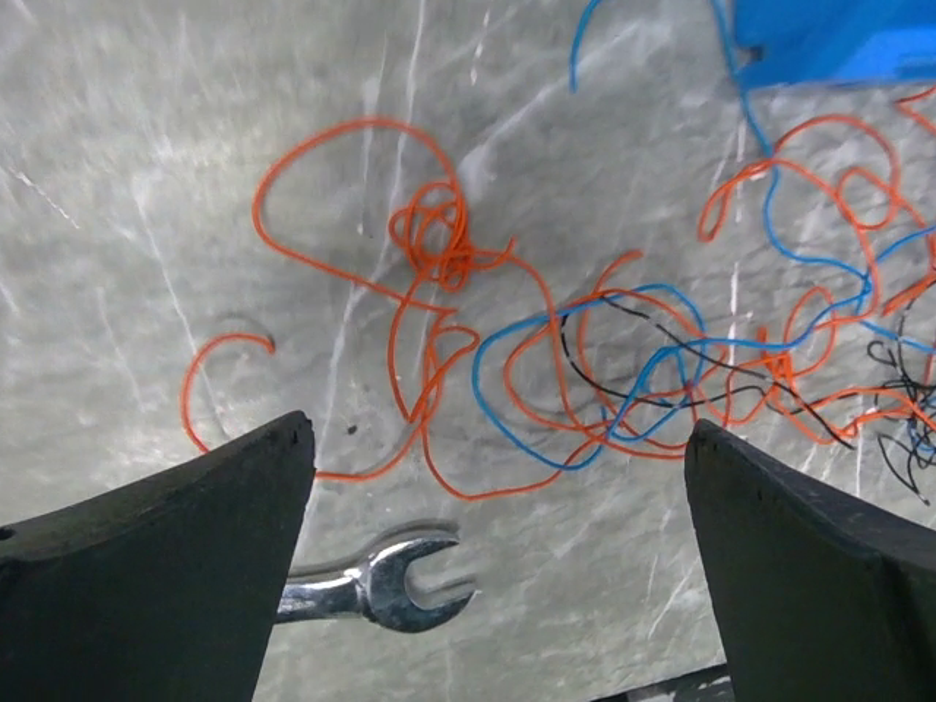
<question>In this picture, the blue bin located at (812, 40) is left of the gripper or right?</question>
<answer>right</answer>
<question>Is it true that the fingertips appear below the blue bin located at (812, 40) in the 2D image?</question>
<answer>yes</answer>
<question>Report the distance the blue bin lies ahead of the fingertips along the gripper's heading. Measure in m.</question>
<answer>0.118</answer>
